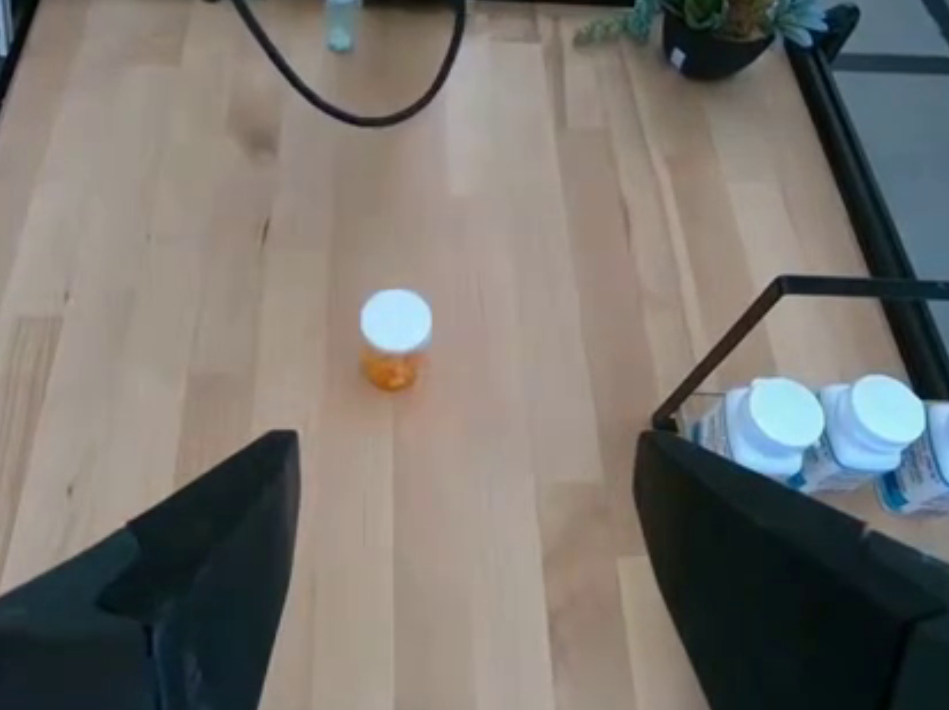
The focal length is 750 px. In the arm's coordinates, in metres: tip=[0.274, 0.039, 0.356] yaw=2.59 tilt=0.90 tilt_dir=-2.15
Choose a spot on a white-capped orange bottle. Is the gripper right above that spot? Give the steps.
White-capped orange bottle: at (398, 311)
Going straight down, the gripper lands at: (386, 694)
Gap right in the picture ≈ 0.004 m
Gap up in the picture ≈ 0.214 m
Picture right, in the arm's axes = (cos(yaw), sin(yaw)) = (cos(2.59), sin(2.59)) = (-0.852, 0.524)
Picture up, in the arm's axes = (-sin(yaw), cos(yaw)) = (-0.524, -0.852)
Move = gap right × picture right + gap up × picture up = 0.004 × (-0.852, 0.524) + 0.214 × (-0.524, -0.852) = (-0.116, -0.180) m
New position = tip + move = (0.274, 0.039) + (-0.116, -0.180) = (0.158, -0.141) m
Distance to move = √((-0.116)² + (-0.180)²) = 0.214 m
Lined up (within 0.02 m)? 0.214 ≥ 0.02, so no
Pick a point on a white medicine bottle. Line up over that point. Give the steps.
White medicine bottle: at (759, 428)
Going straight down, the gripper lands at: (386, 694)
Gap right in the picture ≈ 0.188 m
Gap up in the picture ≈ 0.114 m
Picture right, in the arm's axes = (cos(yaw), sin(yaw)) = (cos(2.59), sin(2.59)) = (-0.852, 0.524)
Picture up, in the arm's axes = (-sin(yaw), cos(yaw)) = (-0.524, -0.852)
Move = gap right × picture right + gap up × picture up = 0.188 × (-0.852, 0.524) + 0.114 × (-0.524, -0.852) = (-0.220, 0.001) m
New position = tip + move = (0.274, 0.039) + (-0.220, 0.001) = (0.054, 0.040) m
Distance to move = √((-0.220)² + 0.001²) = 0.220 m
Lined up before the move (within 0.02 m)? 0.220 ≥ 0.02, so no
